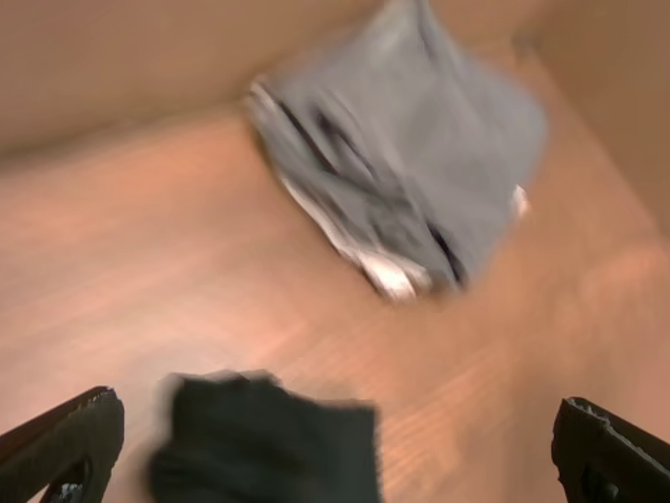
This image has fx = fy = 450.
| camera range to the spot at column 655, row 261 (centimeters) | 69 |
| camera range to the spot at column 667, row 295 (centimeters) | 67 |
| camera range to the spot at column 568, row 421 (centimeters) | 9 |
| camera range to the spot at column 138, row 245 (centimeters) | 42 |
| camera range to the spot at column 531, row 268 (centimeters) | 59 |
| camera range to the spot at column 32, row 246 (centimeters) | 39 |
